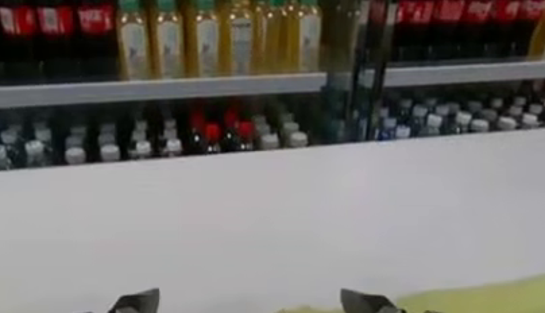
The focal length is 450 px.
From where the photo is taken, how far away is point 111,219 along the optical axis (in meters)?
0.328

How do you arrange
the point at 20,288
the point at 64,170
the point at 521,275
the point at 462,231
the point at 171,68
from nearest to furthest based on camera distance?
the point at 20,288, the point at 521,275, the point at 462,231, the point at 64,170, the point at 171,68

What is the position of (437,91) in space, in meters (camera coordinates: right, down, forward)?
(0.467, -0.183, 1.341)

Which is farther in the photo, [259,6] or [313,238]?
[259,6]

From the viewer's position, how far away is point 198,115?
3.363 ft

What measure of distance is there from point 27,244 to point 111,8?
2.118ft

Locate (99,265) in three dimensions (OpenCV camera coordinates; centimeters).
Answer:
(-11.5, 7.2, 28.0)

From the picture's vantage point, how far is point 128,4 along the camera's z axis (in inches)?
32.86

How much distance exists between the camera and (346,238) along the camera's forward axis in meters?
0.328

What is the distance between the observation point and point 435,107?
1.232 meters

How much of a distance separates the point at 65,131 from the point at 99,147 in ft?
0.326

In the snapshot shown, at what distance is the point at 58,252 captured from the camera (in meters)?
0.288

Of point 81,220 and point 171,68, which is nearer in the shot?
point 81,220

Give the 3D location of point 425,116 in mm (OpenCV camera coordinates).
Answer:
(379, -97, 1170)

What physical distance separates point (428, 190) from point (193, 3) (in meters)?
0.653

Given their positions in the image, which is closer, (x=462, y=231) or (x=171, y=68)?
(x=462, y=231)

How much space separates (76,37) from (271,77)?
391mm

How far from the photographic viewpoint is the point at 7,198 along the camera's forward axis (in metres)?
0.342

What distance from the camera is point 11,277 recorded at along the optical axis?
0.863 feet

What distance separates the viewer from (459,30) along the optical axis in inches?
42.20

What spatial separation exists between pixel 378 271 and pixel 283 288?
0.216ft

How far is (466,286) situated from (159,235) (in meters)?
0.208

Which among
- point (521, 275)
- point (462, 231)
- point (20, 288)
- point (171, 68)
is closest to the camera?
point (20, 288)
